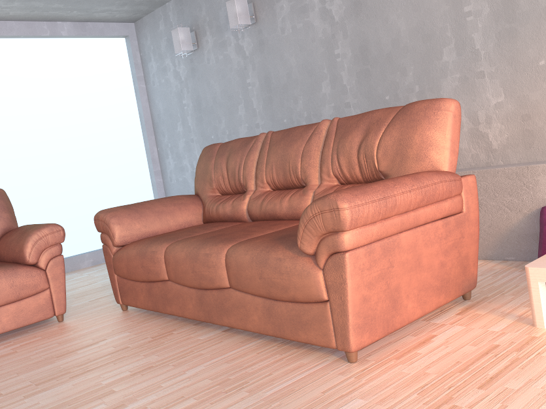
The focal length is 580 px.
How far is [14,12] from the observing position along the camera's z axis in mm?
5167

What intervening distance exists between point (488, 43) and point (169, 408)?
2.64 metres

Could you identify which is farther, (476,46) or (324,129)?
(476,46)

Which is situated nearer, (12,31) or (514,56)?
(514,56)

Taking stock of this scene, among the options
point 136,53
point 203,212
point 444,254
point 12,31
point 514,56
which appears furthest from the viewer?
point 136,53

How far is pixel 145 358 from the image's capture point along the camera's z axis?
2.68 m

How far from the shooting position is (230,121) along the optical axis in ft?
17.4

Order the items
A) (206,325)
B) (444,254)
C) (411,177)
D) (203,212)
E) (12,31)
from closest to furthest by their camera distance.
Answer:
(411,177) → (444,254) → (206,325) → (203,212) → (12,31)

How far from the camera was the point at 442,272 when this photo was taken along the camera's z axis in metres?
2.52

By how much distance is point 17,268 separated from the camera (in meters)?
3.49

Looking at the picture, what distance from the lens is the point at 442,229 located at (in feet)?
8.19

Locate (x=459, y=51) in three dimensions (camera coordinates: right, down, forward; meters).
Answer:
(1.13, -0.92, 3.49)

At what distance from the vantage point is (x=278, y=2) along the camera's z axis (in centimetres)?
455

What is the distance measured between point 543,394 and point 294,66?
333 cm

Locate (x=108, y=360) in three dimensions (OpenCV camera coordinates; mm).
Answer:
(-777, 734, 2744)

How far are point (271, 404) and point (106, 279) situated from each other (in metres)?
3.28

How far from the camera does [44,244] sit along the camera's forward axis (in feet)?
11.8

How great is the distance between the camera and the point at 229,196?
3.73 m

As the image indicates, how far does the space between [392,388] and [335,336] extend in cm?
33

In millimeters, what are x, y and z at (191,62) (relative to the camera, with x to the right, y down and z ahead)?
(-795, -1383, 5589)

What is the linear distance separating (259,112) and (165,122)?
5.09 feet

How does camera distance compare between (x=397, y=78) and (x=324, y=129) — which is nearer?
(x=324, y=129)

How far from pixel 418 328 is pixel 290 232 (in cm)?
69
